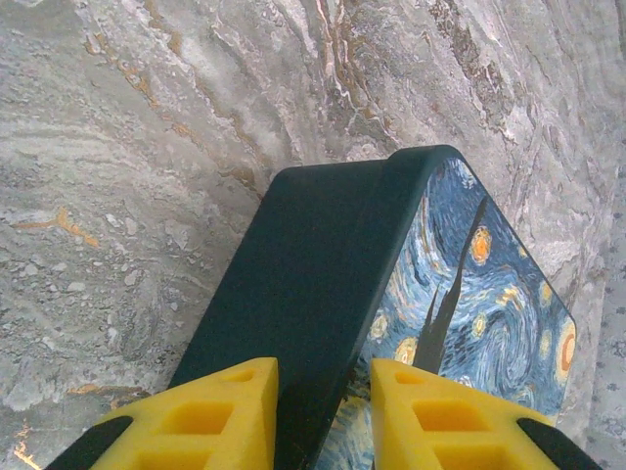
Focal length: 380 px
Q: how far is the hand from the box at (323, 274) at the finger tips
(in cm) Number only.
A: 2.7
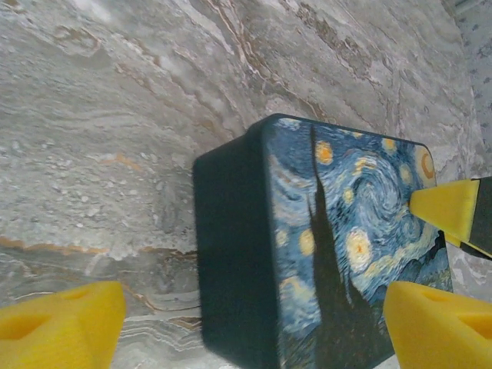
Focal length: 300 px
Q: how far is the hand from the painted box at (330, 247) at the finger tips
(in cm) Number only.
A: 6.6
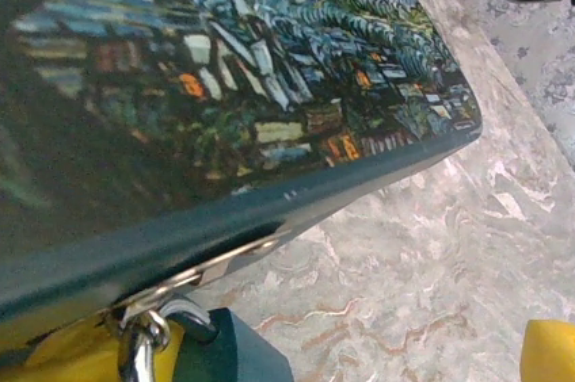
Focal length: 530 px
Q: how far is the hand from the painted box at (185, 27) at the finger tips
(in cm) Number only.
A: 6.3
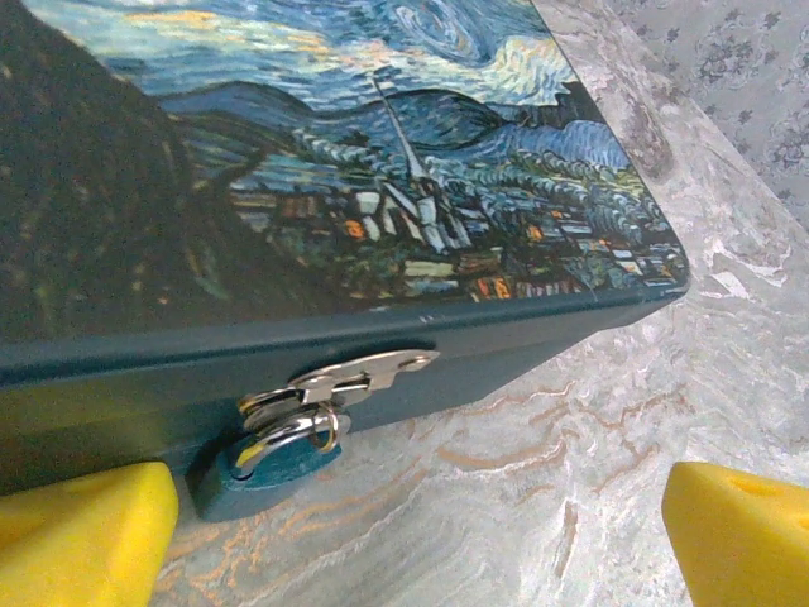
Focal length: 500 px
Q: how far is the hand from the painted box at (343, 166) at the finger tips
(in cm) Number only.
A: 5.9
